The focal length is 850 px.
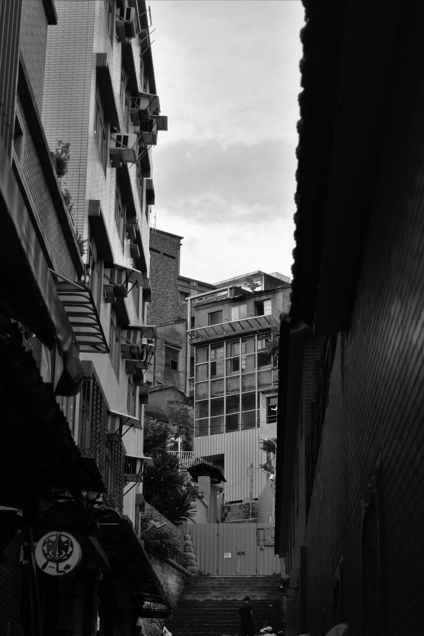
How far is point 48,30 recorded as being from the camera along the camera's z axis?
19.8 meters

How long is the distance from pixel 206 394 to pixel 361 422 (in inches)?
2052

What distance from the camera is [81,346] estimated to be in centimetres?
1727

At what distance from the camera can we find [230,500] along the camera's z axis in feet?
168

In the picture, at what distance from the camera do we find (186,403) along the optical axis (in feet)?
206

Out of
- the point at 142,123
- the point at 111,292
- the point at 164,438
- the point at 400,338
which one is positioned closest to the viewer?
the point at 400,338

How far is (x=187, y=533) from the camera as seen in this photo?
3603cm

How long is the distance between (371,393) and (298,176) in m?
1.44

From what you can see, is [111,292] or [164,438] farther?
[164,438]

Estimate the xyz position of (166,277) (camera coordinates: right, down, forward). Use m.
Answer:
(-3.57, -3.17, 66.75)

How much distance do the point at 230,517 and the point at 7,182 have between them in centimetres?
4418

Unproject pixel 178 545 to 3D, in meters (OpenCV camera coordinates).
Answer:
(-1.28, 8.70, 32.38)

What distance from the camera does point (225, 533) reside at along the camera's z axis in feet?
120

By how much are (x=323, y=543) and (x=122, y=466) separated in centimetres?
1085

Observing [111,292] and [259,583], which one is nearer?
[111,292]

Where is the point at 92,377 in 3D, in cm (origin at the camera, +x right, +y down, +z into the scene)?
(-228, 114, 1620)

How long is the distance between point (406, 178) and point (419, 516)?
1525 millimetres

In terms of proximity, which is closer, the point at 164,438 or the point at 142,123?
the point at 142,123

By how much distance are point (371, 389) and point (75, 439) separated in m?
11.1

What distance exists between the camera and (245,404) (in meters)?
55.3

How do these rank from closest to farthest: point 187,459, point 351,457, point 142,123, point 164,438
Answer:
point 351,457, point 142,123, point 164,438, point 187,459

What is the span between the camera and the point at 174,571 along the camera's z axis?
31.1 meters

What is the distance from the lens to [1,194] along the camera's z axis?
4387 millimetres
